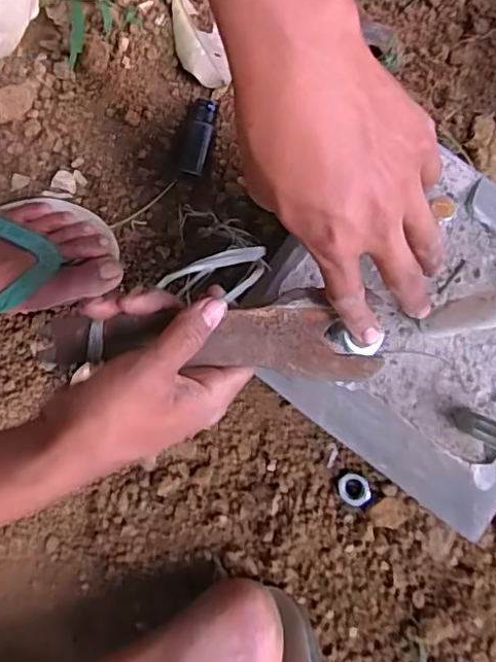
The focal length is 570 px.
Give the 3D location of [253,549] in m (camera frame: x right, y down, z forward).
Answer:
(0.000, 0.169, 0.518)

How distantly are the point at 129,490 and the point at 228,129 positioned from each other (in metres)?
0.332

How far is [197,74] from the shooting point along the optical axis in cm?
50.1

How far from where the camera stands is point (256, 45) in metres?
0.215

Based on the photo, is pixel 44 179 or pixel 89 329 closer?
pixel 89 329

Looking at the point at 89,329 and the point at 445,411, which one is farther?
the point at 445,411

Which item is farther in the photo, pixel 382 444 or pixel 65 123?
pixel 65 123

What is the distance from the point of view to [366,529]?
1.716ft

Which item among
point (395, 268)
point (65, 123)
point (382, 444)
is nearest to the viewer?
point (395, 268)

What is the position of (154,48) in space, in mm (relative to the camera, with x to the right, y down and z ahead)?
(-91, -278, 514)

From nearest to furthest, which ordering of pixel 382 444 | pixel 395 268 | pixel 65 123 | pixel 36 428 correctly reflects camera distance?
pixel 395 268
pixel 36 428
pixel 382 444
pixel 65 123

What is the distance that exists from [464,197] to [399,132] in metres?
0.174

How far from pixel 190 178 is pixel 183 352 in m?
0.238

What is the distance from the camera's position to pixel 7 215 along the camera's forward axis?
479mm

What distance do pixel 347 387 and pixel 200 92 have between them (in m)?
0.306

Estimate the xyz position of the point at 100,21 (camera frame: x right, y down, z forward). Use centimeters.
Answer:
(-14.4, -30.4, 50.1)

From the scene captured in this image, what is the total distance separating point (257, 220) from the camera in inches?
19.82

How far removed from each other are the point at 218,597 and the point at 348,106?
386 millimetres

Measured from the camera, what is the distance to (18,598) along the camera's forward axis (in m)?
0.504

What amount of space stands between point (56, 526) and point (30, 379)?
0.123m

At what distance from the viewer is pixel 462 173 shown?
413mm

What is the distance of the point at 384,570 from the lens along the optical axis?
535mm

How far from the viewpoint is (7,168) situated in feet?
1.629
